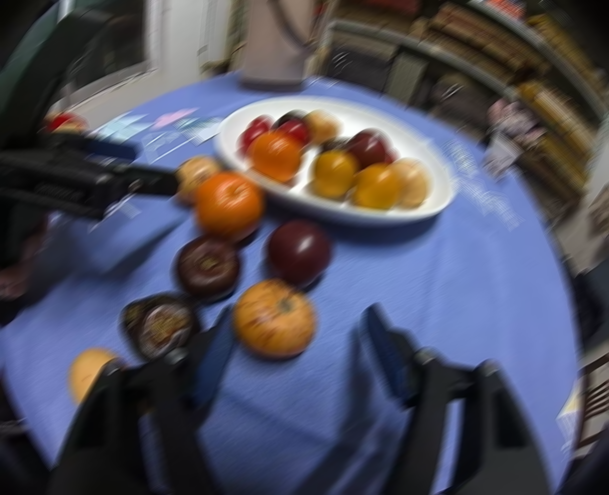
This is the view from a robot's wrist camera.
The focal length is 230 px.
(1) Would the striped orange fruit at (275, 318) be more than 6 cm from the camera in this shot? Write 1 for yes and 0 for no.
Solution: 1
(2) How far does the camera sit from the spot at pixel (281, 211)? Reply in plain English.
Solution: The camera is separated from the spot at pixel (281, 211) by 18.6 cm.
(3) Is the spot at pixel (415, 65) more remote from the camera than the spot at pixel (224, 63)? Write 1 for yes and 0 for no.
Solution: 0
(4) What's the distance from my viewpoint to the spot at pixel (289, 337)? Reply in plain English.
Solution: Relative to the camera, the spot at pixel (289, 337) sits at a depth of 9.8 cm.
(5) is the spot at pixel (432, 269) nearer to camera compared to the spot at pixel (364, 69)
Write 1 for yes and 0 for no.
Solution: 1
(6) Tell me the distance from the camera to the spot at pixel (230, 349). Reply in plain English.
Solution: From the lens, the spot at pixel (230, 349) is about 9.8 cm away.
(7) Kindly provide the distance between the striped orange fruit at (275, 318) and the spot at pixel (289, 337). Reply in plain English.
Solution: The Euclidean distance from the striped orange fruit at (275, 318) to the spot at pixel (289, 337) measures 1.1 cm.
